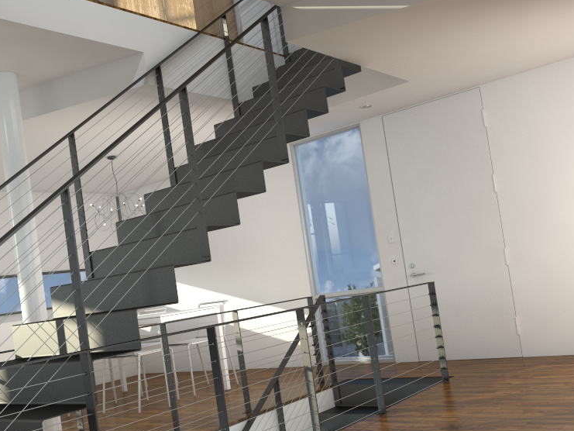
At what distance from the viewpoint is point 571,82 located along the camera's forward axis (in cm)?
530

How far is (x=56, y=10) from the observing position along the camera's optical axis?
3839 millimetres

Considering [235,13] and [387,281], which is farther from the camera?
[387,281]

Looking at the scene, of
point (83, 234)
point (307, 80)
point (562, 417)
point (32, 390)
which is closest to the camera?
point (32, 390)

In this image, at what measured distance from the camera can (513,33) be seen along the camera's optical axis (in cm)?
449

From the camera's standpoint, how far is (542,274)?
541 cm

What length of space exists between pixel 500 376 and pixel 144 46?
10.6ft

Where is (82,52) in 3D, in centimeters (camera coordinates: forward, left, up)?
(417, 124, 99)

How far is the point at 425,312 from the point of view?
19.6ft

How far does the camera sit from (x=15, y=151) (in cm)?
423

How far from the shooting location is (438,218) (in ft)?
19.4

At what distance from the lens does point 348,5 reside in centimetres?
384

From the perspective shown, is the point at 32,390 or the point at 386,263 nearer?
the point at 32,390

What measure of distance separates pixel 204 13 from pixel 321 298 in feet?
7.56

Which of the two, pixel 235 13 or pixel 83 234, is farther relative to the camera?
pixel 235 13

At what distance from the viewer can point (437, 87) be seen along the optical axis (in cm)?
557

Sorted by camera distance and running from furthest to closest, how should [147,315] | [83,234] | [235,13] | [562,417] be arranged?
[147,315] > [235,13] > [83,234] > [562,417]

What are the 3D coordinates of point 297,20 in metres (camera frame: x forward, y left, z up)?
(3.94, -0.06, 1.09)

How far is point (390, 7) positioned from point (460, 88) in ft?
6.99

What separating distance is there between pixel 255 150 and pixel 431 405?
6.04ft

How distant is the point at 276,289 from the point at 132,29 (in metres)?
3.35

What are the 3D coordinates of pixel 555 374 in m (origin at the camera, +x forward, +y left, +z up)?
(4.59, -1.77, -1.05)

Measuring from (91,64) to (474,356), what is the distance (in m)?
3.76
